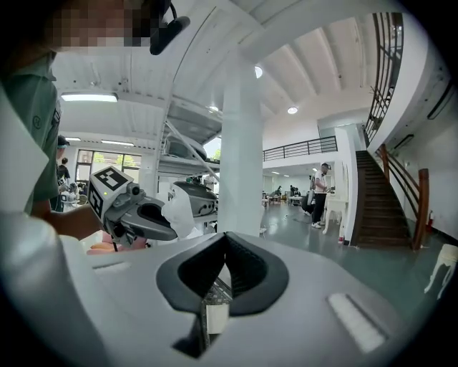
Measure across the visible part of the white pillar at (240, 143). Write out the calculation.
True size: about 32.7 cm
Edge pixels: (221, 143), (262, 144)
Size in pixels = sqrt((262 - 221)^2 + (144 - 143)^2) = 41 px
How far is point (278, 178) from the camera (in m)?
6.702
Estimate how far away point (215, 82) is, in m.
1.494
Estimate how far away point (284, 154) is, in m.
5.906
